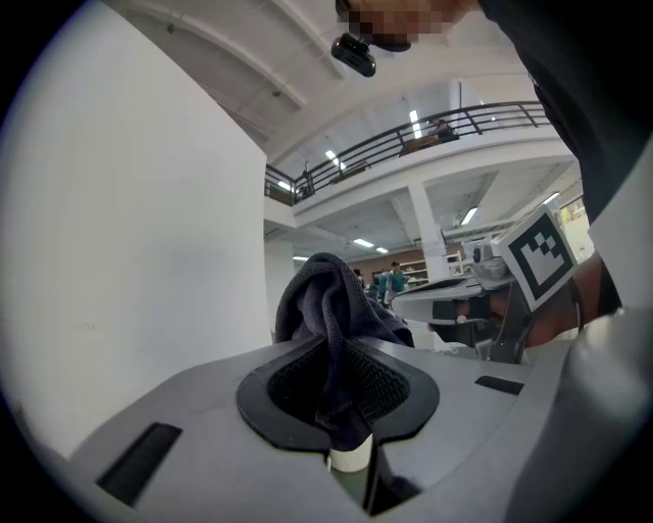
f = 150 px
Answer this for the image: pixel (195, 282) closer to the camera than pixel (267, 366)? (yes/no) No
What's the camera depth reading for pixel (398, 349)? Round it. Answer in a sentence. Along the camera's viewing axis, pixel (398, 349) is 7 centimetres out.
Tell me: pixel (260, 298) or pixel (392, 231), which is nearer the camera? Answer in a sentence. Between pixel (392, 231) and pixel (260, 298), the nearer to the camera turns out to be pixel (260, 298).
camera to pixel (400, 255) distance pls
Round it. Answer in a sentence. The camera sees pixel (400, 255) at a depth of 464 centimetres.
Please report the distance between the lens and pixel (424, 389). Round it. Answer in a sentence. From the viewpoint of this photo, pixel (424, 389) is 4 centimetres away.
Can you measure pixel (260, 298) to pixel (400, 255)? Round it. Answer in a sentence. From pixel (260, 298) to pixel (400, 255) it is 468 centimetres.
